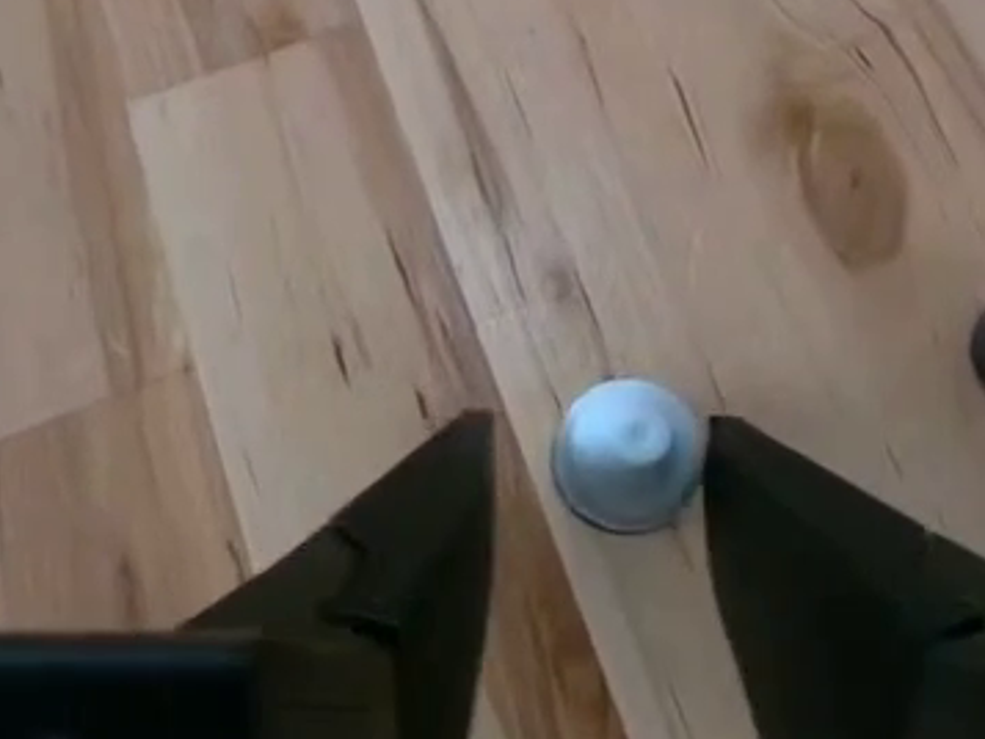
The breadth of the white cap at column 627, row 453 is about 0.6 inches.
